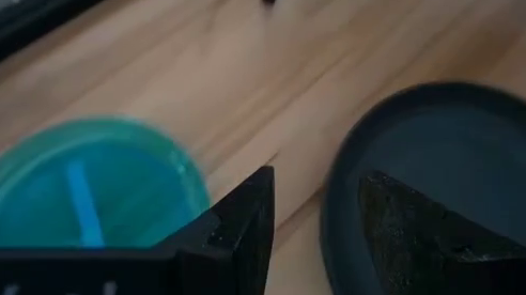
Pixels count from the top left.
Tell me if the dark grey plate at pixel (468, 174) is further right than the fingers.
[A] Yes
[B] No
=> [A]
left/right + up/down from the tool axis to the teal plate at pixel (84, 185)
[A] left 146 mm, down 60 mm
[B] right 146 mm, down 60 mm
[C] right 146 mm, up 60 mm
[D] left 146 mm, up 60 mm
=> [A]
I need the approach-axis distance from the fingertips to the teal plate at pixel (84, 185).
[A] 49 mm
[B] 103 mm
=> [B]
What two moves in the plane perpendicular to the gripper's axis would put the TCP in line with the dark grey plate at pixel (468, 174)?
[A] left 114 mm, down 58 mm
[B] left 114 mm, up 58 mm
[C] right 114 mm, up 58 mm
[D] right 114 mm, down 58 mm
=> [D]
